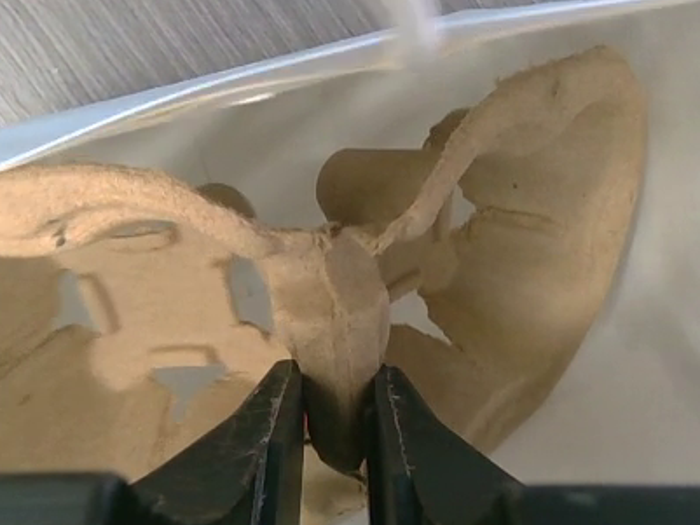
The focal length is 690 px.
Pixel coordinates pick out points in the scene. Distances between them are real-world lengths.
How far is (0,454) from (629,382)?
0.987ft

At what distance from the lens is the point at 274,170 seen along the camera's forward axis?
1.150 feet

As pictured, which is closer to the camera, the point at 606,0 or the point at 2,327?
the point at 2,327

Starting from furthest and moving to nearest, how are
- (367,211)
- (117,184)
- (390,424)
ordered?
1. (367,211)
2. (117,184)
3. (390,424)

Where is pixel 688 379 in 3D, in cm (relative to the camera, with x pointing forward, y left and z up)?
(35.7, -17.9, -6.2)

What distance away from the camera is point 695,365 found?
35.7cm

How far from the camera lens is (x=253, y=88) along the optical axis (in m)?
0.347

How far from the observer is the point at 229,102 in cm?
34.7

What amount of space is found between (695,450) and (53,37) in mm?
393

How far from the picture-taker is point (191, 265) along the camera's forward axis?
17.2 centimetres

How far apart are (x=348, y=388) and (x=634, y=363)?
0.266 metres

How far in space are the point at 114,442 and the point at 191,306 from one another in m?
0.044

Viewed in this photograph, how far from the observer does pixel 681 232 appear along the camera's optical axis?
0.360 meters

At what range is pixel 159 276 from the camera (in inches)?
6.82

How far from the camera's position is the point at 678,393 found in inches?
14.02

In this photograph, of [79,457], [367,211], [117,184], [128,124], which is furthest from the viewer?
[128,124]

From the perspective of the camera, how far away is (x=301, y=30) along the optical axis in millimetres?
346

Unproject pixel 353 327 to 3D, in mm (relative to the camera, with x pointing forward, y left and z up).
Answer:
(135, -1, -13)

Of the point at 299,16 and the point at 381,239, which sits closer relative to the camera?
the point at 381,239

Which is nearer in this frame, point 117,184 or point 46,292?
point 117,184

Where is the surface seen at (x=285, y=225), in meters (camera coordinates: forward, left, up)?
(0.352, 0.033, 0.018)

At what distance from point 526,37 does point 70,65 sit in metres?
0.228
